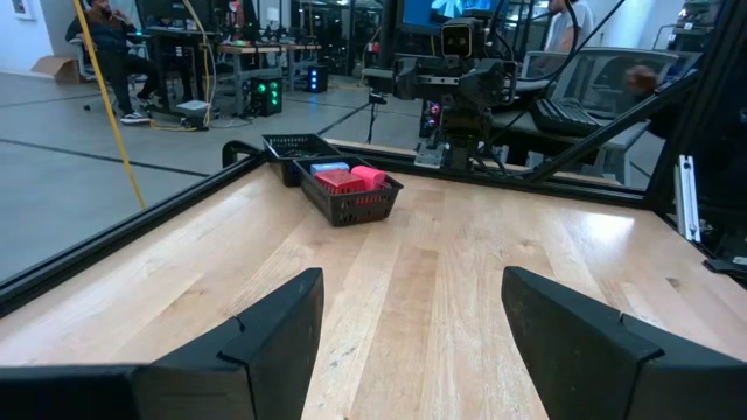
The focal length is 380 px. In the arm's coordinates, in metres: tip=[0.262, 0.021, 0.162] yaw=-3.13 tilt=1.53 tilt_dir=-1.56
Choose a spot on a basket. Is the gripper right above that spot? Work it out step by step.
Basket: pixel (346, 208)
Going straight down, the gripper lands: below the picture
Offset right in the picture ≈ -0.041 m
Offset up in the picture ≈ 0.370 m
Picture right, in the arm's axes = (cos(yaw), sin(yaw)) = (cos(-3.13), sin(-3.13)) = (-1.000, -0.012)
Picture up, in the arm's axes = (-sin(yaw), cos(yaw)) = (0.012, -1.000)
Move = offset right * picture right + offset up * picture up = -0.041 * (-1.000, -0.012) + 0.370 * (0.012, -1.000) = (0.045, -0.370) m
Target = tip + move = (0.262, 0.021) + (0.045, -0.370) = (0.307, -0.349) m
Length of the move = sqrt(0.045^2 + (-0.370)^2) = 0.373 m
Lined up (within 0.02 m)? 0.373 >= 0.02, so no
